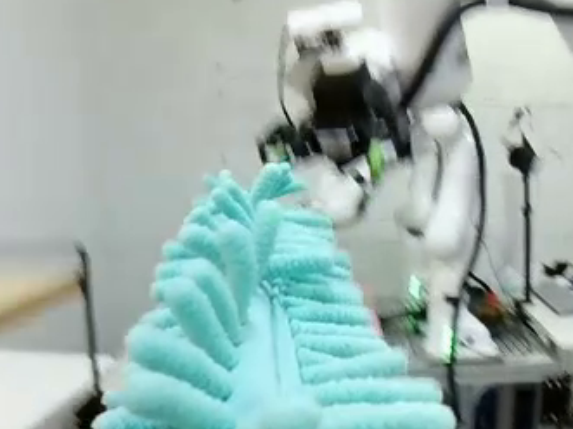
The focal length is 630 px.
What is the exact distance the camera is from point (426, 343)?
70.98 inches

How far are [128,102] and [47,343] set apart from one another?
55.60 inches

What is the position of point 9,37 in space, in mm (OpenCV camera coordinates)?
(-1155, -777, 2421)

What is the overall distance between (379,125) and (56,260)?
2504 millimetres

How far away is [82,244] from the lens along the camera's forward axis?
121.26 inches

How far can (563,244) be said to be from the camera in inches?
127.59

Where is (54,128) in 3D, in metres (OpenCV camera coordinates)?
(-1.106, -0.427, 2.865)

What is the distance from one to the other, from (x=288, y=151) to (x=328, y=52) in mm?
121

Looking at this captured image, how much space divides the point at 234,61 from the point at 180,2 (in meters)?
0.45

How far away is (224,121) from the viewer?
10.928 ft

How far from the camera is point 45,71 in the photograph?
2.77m

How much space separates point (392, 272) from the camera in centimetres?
283.3

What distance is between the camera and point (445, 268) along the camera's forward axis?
1.78 meters

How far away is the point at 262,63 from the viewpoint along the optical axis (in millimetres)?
3295

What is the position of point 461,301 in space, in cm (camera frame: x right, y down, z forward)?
(50.7, 24.4, 175.4)

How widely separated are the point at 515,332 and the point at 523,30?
1947 millimetres

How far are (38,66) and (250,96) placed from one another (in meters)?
1.13

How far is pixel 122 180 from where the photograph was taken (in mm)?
3371
